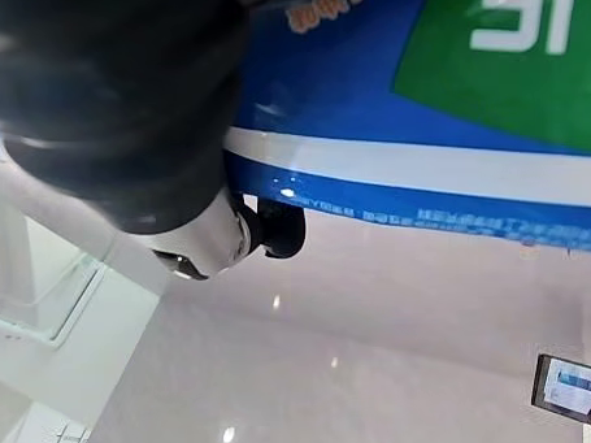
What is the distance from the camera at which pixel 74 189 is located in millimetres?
83

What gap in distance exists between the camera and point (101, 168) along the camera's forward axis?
77 millimetres

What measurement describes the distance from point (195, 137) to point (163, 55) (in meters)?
0.020

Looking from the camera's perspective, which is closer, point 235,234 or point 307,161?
point 307,161

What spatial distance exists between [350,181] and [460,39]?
0.035 metres

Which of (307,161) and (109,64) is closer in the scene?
(109,64)

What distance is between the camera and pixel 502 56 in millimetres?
76

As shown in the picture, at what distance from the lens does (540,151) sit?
8.1 centimetres

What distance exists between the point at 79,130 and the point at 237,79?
1.34 inches

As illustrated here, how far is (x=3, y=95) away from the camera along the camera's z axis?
2.46 inches

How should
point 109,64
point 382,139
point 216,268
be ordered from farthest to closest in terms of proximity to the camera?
point 216,268, point 382,139, point 109,64

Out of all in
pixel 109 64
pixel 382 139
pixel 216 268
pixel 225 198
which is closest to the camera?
pixel 109 64

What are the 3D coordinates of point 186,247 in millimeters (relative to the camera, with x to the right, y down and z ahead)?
(-31, 7, 114)

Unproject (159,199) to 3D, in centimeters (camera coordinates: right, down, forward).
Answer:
(-3.0, -0.5, 8.9)

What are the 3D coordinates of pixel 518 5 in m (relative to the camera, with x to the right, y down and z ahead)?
(0.040, -0.039, 0.074)

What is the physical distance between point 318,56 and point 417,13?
2.2 cm

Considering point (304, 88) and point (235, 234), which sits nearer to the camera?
point (304, 88)

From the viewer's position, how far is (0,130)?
0.232ft

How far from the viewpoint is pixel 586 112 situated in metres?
0.080

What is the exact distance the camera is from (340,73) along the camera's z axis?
8.8cm

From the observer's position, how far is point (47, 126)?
67 millimetres

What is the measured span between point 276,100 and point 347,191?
2.7 centimetres
